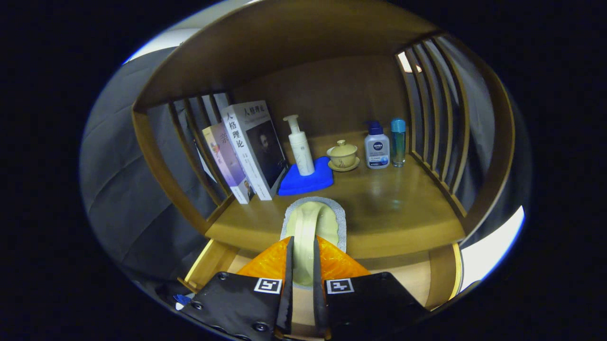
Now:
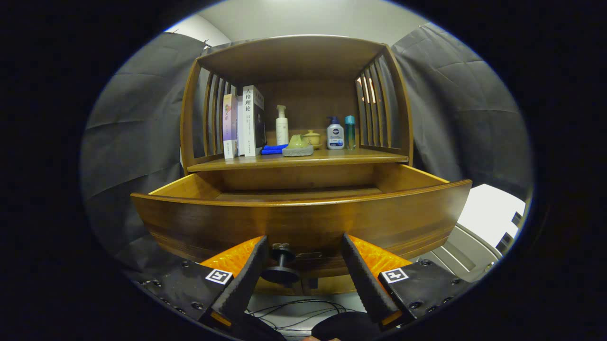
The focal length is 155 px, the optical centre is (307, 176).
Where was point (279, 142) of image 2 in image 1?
[300, 168]
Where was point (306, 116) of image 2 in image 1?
[333, 118]
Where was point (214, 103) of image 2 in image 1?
[197, 138]
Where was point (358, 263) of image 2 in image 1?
on the gripper
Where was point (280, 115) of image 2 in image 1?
[294, 130]
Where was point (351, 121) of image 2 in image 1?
[400, 128]
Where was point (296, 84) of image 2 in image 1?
[307, 69]
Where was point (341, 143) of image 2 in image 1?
[386, 160]
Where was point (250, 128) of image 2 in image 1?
[253, 169]
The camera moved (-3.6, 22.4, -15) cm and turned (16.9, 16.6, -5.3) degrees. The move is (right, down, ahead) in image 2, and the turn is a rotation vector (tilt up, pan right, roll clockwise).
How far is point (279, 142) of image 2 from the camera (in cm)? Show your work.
Match in image 1: (300, 168)
Lens distortion: too large to triangulate
Depth by eye: about 52.4 cm
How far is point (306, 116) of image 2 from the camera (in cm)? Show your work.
Match in image 1: (333, 118)
Lens distortion: too large to triangulate
Depth by eye: about 60.1 cm
